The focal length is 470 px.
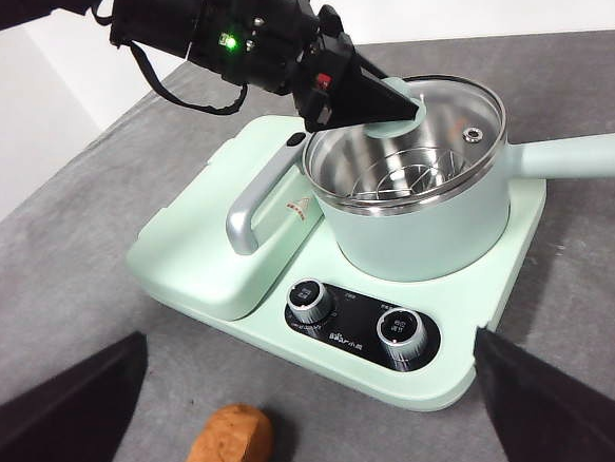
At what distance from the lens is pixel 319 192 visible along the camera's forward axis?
0.37 meters

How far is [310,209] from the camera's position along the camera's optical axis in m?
0.46

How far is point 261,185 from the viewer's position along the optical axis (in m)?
0.43

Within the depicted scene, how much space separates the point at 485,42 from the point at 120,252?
1.949ft

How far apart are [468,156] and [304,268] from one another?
0.580 feet

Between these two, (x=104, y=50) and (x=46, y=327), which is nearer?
(x=46, y=327)

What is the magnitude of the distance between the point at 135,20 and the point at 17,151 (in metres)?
1.34

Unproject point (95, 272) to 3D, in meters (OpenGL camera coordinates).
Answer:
(-0.279, -0.055, -0.631)

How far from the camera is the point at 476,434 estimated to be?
0.34m

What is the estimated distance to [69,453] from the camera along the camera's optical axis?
0.296ft

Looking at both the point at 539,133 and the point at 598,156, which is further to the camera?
the point at 539,133

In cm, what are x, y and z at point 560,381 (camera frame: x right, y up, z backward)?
(4.9, -2.9, -9.2)

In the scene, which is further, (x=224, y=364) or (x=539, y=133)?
(x=539, y=133)

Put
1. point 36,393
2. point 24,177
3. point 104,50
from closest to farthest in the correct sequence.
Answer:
1. point 36,393
2. point 104,50
3. point 24,177

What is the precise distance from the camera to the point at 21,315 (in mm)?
621

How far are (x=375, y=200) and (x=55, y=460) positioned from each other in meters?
0.27

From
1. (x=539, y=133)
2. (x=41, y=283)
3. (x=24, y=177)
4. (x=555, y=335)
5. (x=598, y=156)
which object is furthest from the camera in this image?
(x=24, y=177)

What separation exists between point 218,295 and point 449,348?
19.4 cm

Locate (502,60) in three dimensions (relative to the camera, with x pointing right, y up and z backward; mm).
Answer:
(264, 231, -646)

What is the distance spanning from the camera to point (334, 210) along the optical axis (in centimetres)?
36.7

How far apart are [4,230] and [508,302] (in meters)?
0.78

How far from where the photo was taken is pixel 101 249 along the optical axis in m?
0.66

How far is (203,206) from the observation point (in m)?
0.50
